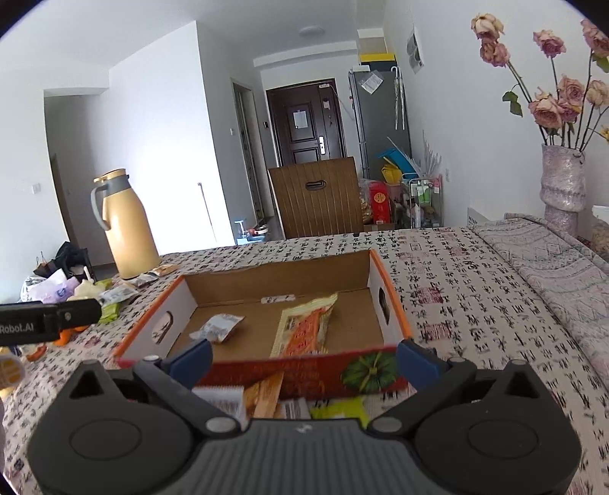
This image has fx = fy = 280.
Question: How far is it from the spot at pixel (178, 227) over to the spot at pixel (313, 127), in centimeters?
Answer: About 278.7 cm.

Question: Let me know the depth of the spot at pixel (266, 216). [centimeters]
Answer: Estimated at 404.5 cm.

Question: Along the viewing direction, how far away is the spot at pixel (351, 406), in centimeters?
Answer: Depth: 24.8 cm.

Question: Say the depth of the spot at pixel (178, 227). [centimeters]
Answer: Roughly 294.2 cm from the viewpoint.

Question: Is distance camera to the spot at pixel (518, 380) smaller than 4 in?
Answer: Yep

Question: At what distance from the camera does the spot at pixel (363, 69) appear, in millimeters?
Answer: I'd say 2346 mm.

